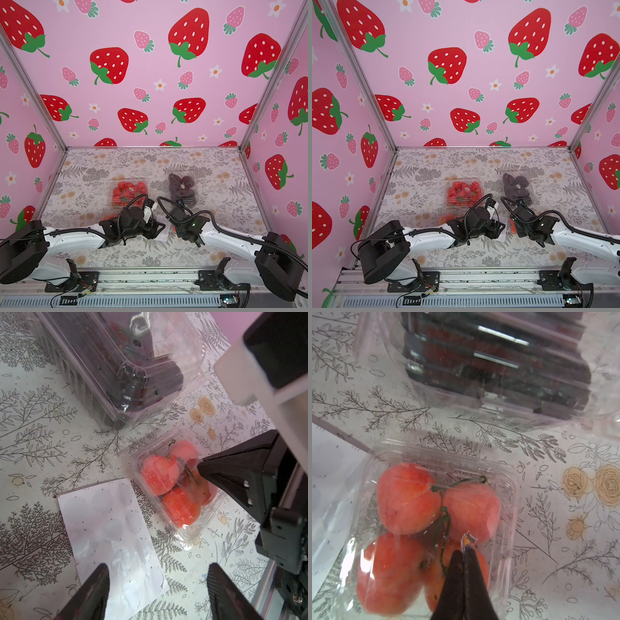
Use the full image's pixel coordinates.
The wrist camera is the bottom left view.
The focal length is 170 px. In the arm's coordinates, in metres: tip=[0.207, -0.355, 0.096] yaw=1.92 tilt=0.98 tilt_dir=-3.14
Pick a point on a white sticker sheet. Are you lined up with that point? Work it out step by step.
White sticker sheet: at (106, 525)
Where the gripper would land if it went straight down: (122, 564)
Error right in the picture ≈ -0.018 m
Error up in the picture ≈ 0.032 m
Picture right, in the arm's axes = (cos(yaw), sin(yaw)) = (cos(1.92), sin(1.92)) = (-0.342, 0.940)
Picture up, in the arm's axes = (-sin(yaw), cos(yaw)) = (-0.940, -0.342)
Move = error right × picture right + error up × picture up = -0.018 × (-0.342, 0.940) + 0.032 × (-0.940, -0.342) = (-0.024, -0.028) m
New position = tip + move = (0.207, -0.355) + (-0.024, -0.028) = (0.183, -0.383) m
Length of the move = √((-0.024)² + (-0.028)²) = 0.037 m
Lined up (within 0.02 m)? 0.037 ≥ 0.02, so no
